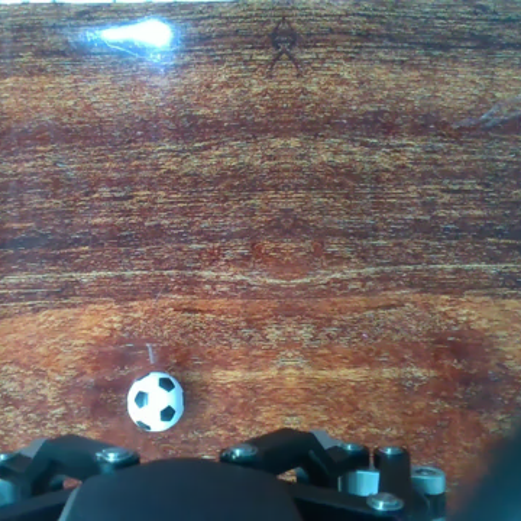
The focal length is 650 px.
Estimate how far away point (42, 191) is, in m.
0.423
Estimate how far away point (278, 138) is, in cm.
42.6
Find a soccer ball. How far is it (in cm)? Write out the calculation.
Pixel: (155, 392)
Edge pixels: (155, 372), (155, 430)
Span in the image = 430 - 372 = 58 px
Physical span ~ 3.4 cm
Distance from the camera = focal length * physical span / span in the image = 650 * 3.4 / 58 = 38.1 cm
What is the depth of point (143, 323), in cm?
42.4
